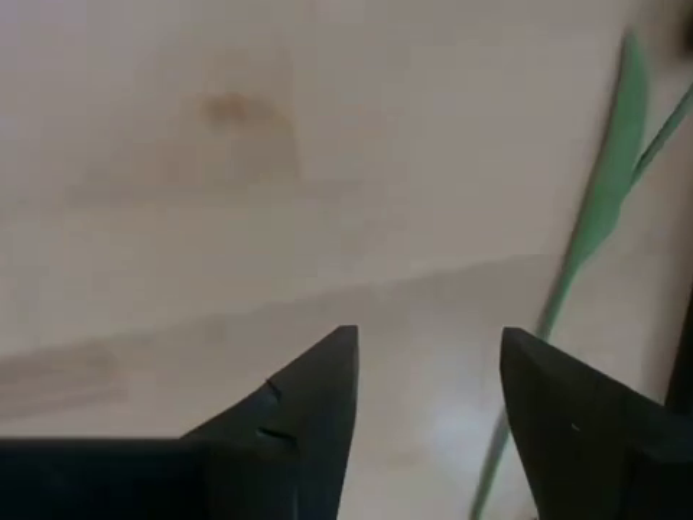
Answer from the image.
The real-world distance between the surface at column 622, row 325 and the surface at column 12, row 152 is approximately 27 centimetres.
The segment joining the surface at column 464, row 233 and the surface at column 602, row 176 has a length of 7 centimetres.
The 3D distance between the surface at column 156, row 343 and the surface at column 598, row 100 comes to 20 centimetres.
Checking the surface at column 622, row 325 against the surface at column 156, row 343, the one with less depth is the surface at column 156, row 343.
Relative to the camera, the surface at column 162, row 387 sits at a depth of 19 centimetres.
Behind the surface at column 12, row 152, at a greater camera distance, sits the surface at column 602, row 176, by 5 centimetres.
